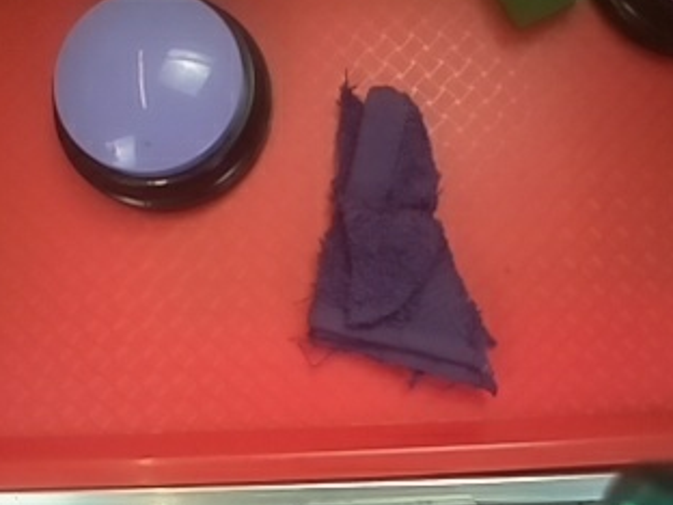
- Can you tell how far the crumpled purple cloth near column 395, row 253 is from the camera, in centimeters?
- I'd estimate 26.6 centimeters.
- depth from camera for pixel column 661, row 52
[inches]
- I'd estimate 11.7 inches.
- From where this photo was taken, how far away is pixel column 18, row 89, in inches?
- I'd estimate 11.7 inches.
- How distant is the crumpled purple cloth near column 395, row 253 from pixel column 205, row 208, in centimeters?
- Close to 8.1 centimeters.
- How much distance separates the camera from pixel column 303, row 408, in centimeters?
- That's 28.2 centimeters.
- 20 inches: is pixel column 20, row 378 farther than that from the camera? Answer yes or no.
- no
